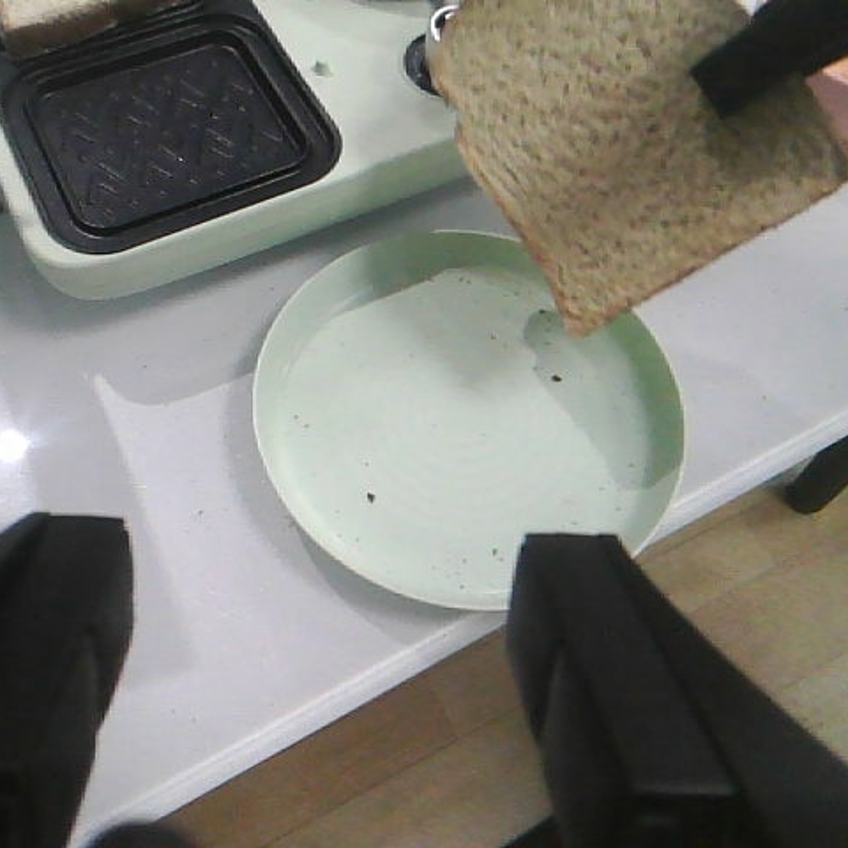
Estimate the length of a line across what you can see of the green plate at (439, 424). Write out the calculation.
True size ≈ 18.2 cm
Opposite edges: (284, 310), (646, 540)
Size in pixels = √((646 - 284)² + (540 - 310)²) = 429 px
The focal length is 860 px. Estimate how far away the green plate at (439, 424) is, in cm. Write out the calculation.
Distance from the camera = focal length · true size / size in pixels = 860 · 18.2 / 429 = 36.5 cm
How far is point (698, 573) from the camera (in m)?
1.21
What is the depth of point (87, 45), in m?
0.42
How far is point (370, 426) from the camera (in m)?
0.38
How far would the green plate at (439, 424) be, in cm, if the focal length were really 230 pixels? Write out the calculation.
Distance from the camera = focal length · true size / size in pixels = 230 · 18.2 / 429 = 9.8 cm
